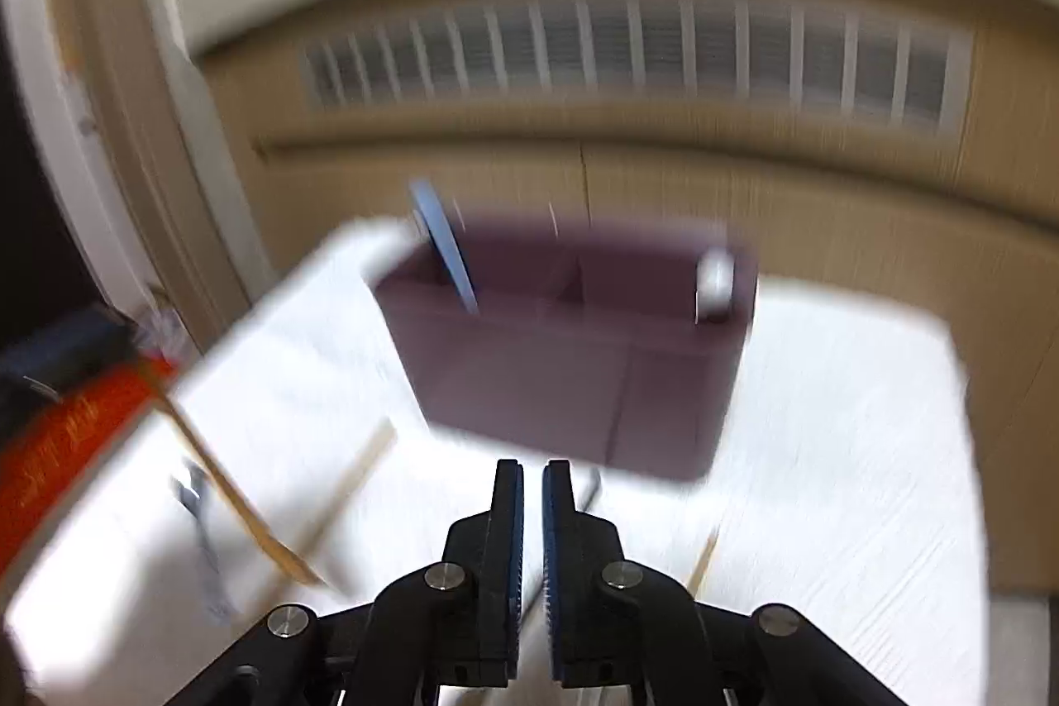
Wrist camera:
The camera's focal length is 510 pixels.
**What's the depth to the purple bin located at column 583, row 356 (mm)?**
Close to 226 mm.

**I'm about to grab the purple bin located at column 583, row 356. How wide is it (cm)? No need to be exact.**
Something like 13 cm.

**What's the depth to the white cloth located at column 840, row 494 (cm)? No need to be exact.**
24 cm or so.

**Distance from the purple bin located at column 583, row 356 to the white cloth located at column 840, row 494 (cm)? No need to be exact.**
About 17 cm apart.

